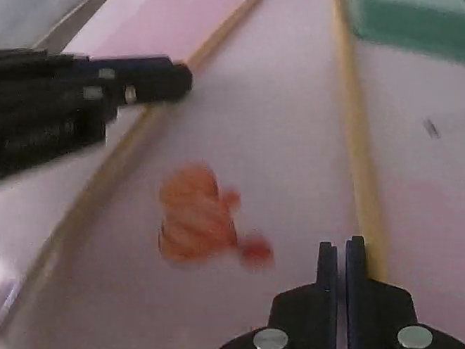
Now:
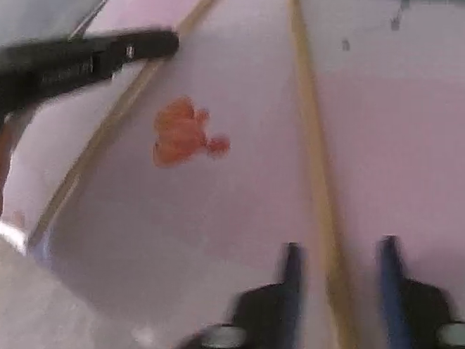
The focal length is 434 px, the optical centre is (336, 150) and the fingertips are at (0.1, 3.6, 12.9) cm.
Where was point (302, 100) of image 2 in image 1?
[359, 192]
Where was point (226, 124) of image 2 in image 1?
[264, 216]
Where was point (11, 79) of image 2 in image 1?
out of view
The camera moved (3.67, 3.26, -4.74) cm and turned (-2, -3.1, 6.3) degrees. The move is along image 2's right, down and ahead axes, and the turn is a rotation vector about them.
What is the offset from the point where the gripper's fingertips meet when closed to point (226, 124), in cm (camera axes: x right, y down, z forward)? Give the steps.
In image 1: (264, 216)
Lens distortion: small
Corrected for the turn = (264, 216) rotated by (2, 3.1, -6.3) degrees = (295, 206)
Parallax in y = 206 − 124 = 82 px
Pixels from centre = 206 − 150 = 56 px
Depth = (focal length × move down − pixels from centre × move ahead) ÷ parallax = (434 × 3.26 − 56 × (-4.74)) ÷ 82 = (1414.84 − (-265.44)) ÷ 82 = 1680.28 ÷ 82 = 20.5 cm
Right of the camera = (x − centre x) × depth ÷ focal length = (226 − 336) × 20.5 ÷ 434 = -5.2 cm
Down from the camera = (y − centre y) × depth ÷ focal length = (124 − 150) × 20.5 ÷ 434 = -1.2 cm
Offset = (right, down, depth) − fingertips = (-5.2, -1.2, 20.5) − (0.1, 3.6, 12.9) = (-5.3, -4.8, 7.6) cm
Between the fingers? no
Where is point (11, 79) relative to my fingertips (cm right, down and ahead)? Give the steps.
In image 1: out of view, so can't triangulate
Depth by eye ≈ 12.8 cm
Right of the camera ≈ -12.2 cm
Down from the camera ≈ -2.7 cm
Offset = (right, down, depth) − fingertips = (-12.2, -2.7, 12.8) − (0.1, 3.6, 12.9) = (-12.3, -6.3, -0.1) cm
Between the fingers? no
